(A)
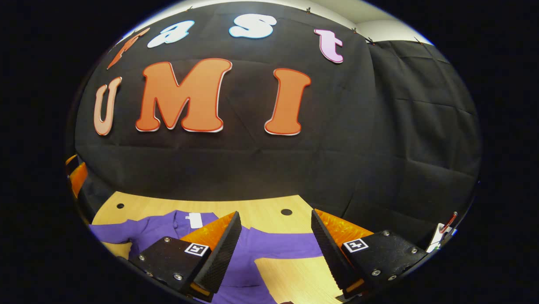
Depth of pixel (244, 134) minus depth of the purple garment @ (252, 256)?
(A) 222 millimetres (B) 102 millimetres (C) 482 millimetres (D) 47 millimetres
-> A
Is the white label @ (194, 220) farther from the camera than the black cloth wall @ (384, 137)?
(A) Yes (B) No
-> B
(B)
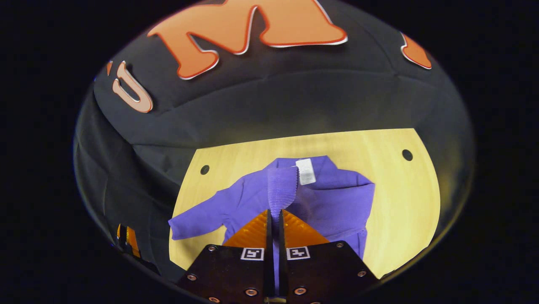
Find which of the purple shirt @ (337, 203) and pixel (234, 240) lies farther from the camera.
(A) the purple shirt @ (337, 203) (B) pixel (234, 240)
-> A
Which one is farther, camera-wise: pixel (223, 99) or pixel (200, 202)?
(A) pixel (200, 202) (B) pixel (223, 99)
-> A
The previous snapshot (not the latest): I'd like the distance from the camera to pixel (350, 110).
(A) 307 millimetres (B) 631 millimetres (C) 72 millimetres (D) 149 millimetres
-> B
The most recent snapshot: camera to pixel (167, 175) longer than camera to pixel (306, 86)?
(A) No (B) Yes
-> B
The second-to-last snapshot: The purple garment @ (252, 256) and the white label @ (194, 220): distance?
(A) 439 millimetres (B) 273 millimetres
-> B
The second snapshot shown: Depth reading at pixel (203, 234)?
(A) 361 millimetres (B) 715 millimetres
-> A
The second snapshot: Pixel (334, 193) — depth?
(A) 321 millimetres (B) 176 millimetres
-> A
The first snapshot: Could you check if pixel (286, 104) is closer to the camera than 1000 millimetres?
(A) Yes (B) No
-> A
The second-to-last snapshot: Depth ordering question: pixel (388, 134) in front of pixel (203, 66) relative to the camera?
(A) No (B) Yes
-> A
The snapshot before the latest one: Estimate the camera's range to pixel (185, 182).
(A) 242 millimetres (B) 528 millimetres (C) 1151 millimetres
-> B
